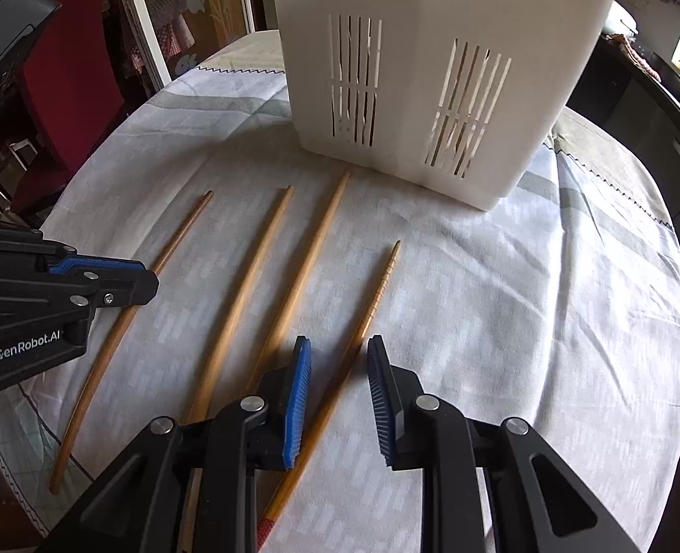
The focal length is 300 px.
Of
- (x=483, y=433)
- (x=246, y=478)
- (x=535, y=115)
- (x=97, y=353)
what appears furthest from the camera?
(x=97, y=353)

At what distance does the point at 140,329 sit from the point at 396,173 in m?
0.169

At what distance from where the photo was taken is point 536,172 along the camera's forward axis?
0.592 feet

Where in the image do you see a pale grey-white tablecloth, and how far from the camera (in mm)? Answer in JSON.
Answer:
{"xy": [556, 295], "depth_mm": 139}

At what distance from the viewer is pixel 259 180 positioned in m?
0.172

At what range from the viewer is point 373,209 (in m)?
0.160

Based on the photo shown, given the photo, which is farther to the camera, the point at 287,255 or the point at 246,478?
the point at 287,255

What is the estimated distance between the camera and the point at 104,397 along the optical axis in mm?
115

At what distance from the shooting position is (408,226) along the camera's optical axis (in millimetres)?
155

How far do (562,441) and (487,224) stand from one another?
0.130 m

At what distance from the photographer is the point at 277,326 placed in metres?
0.132

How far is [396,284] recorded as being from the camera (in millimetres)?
143

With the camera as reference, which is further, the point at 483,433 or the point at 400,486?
the point at 400,486

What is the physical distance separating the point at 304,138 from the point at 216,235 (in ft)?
0.265

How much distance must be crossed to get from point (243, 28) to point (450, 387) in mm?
1511

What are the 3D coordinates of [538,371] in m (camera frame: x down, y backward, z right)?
(0.048, -0.122, 0.101)

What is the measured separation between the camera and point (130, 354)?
0.126m

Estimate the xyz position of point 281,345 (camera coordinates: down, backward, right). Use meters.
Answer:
(0.031, -0.129, -0.026)
